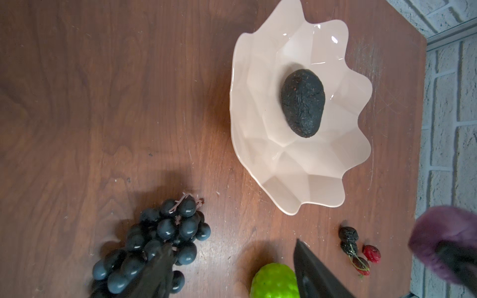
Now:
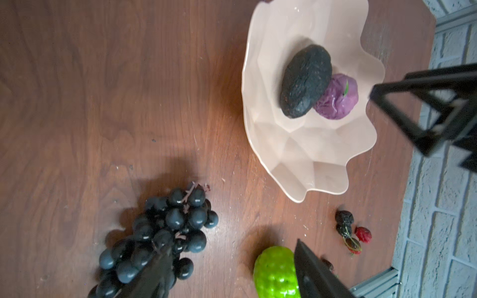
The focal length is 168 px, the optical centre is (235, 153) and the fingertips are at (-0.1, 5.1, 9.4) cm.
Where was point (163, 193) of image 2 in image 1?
[157, 205]
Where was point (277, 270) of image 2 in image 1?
[274, 288]
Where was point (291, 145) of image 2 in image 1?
[285, 159]
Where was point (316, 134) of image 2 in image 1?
[309, 148]
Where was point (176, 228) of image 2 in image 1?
[167, 238]
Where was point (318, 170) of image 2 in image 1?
[314, 183]
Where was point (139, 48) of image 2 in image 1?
[140, 74]
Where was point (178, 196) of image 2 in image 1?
[169, 207]
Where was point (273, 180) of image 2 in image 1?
[265, 193]
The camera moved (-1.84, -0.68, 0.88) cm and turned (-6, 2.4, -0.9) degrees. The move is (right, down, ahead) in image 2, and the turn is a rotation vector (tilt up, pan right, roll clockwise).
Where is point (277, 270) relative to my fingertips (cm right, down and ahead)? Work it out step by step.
Same point in image 1: (274, 288)
Lens distortion: small
Without the rotation = (274, 288) rotated by (6, -2.4, 0.9) degrees = (262, 261)
Parallax in x = 262 - 277 = -15 px
Pixels from centre = 262 - 235 = 27 px
Depth = (focal length * move right - pixels from centre * move ahead) / parallax = (168 * (-1.84) - 27 * 0.88) / (-15) = (-309.12 - 23.76) / (-15) = -332.88 / (-15) = 22.2 cm
Right of the camera ~ 5.6 cm
Down from the camera ~ 14.5 cm
From the fingertips = (right, down, depth) - fingertips = (5.6, 14.5, 22.2) - (-0.1, 5.1, 9.4) = (5.7, 9.4, 12.8) cm
Between the fingers? no
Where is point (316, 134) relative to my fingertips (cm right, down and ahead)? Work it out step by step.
Same point in image 1: (309, 148)
Lens distortion: small
Without the rotation = (309, 148) rotated by (6, -2.4, 0.9) degrees = (302, 132)
Parallax in x = 302 - 316 = -14 px
Pixels from centre = 302 - 235 = 67 px
Depth = (focal length * move right - pixels from centre * move ahead) / parallax = (168 * (-1.84) - 67 * 0.88) / (-14) = (-309.12 - 58.96) / (-14) = -368.08 / (-14) = 26.3 cm
Right of the camera ~ 12.8 cm
Down from the camera ~ -2.7 cm
From the fingertips = (right, down, depth) - fingertips = (12.8, -2.7, 26.3) - (-0.1, 5.1, 9.4) = (12.9, -7.8, 16.9) cm
Between the fingers? no
